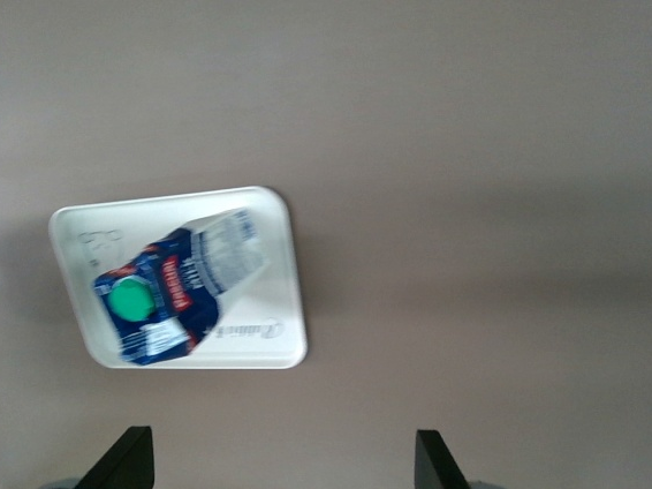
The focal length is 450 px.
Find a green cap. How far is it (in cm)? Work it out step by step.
Location: (129, 299)
Edge pixels: (113, 289), (152, 311)
Size in pixels = sqrt((152 - 113)**2 + (311 - 289)**2) = 45 px
Real size ~ 3.6 cm
Depth = focal length * real size / size in pixels = 450 * 3.6 / 45 = 36.0 cm
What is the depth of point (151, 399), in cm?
62.5
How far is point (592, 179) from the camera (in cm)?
41.2
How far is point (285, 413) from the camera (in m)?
0.581
